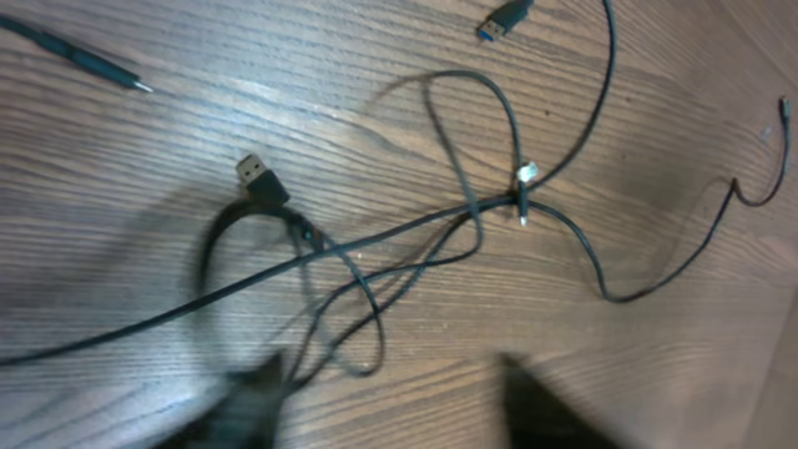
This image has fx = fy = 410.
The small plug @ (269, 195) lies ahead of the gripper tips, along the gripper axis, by 5.3 in.
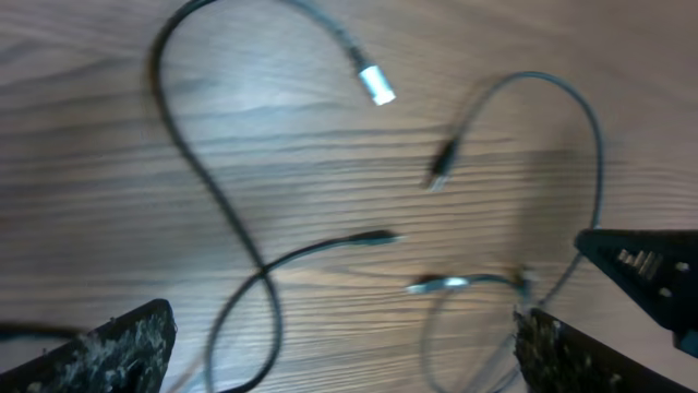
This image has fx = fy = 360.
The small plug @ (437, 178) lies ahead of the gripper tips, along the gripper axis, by 7.8 in.
